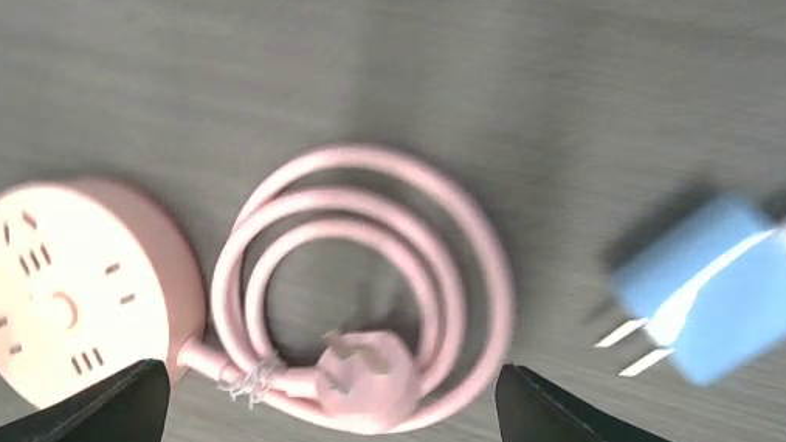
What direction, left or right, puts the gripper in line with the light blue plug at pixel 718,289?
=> right
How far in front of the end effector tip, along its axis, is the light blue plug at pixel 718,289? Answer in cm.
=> approximately 3.1 cm
